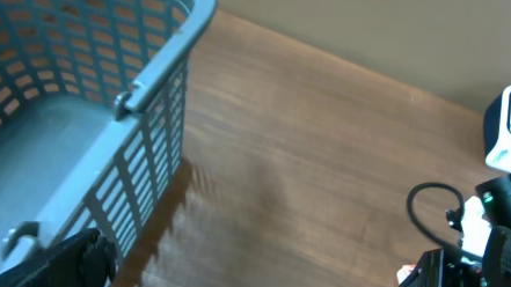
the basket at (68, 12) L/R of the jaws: left
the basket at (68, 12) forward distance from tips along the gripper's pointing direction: 35.5 centimeters
